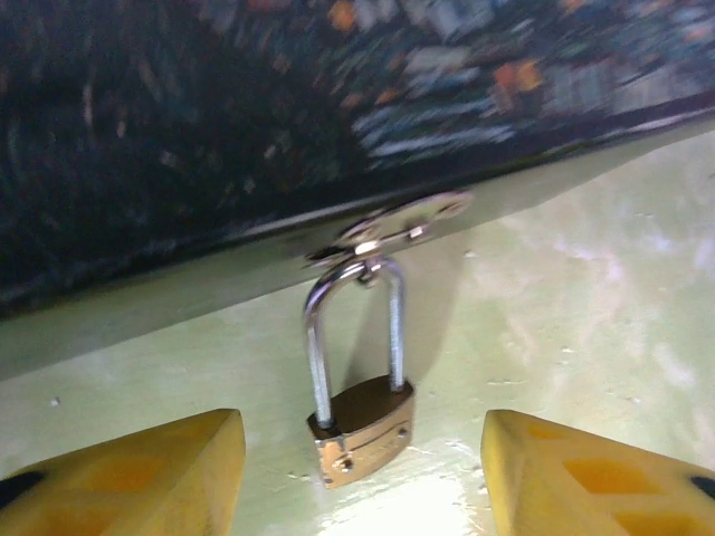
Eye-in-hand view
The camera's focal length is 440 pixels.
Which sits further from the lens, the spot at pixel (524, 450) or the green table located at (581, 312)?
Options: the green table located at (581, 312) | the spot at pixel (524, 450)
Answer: the green table located at (581, 312)
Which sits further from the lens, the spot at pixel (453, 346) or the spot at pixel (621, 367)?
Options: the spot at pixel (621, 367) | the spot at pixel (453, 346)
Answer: the spot at pixel (621, 367)
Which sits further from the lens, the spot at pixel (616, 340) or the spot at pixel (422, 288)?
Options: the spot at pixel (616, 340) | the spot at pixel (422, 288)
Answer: the spot at pixel (616, 340)
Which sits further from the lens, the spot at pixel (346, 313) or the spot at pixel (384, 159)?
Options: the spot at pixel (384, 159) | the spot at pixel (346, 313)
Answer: the spot at pixel (346, 313)
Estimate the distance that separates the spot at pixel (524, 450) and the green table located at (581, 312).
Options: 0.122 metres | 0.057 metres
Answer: 0.122 metres
